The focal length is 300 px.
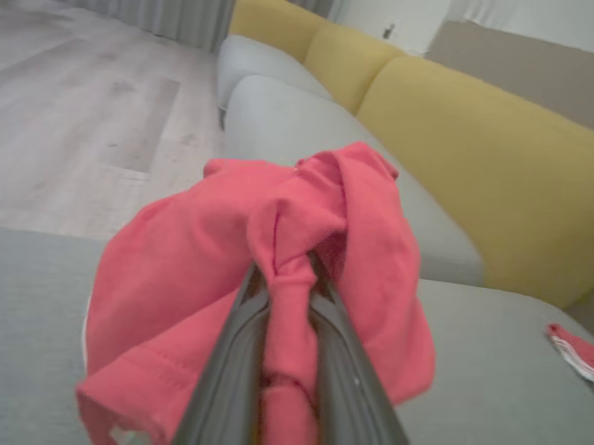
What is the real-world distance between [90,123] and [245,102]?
64.8 cm

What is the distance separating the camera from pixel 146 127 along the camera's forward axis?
133.0cm

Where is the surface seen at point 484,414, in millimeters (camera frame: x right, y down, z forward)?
(189, 193, 295)

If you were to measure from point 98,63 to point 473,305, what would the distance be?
217.0 centimetres

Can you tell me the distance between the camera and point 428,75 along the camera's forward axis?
1193 mm

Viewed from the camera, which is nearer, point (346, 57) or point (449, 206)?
point (449, 206)

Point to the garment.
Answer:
[185,259]

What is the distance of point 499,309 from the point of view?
1.633 ft

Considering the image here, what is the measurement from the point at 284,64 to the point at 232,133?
3.022 feet

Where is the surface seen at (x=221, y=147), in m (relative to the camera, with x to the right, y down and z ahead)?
(-0.365, -0.361, 1.457)

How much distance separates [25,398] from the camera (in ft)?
0.568

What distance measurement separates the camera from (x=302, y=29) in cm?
242.0

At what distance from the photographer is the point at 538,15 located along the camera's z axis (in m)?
1.388

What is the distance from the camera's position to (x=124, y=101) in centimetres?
145.2

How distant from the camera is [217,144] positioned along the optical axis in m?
1.464

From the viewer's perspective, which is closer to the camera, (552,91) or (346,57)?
(552,91)

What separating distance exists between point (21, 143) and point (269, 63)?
3.860 feet

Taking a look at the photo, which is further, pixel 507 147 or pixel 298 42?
pixel 298 42
